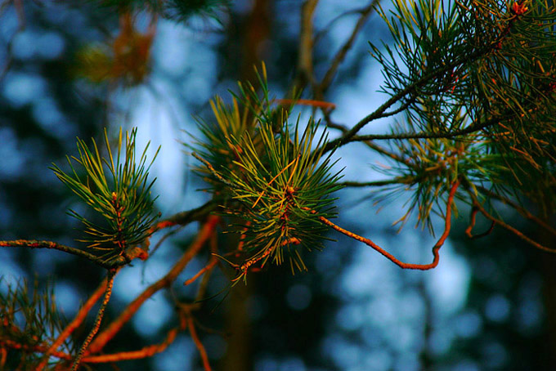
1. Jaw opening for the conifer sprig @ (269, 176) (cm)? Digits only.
8.1
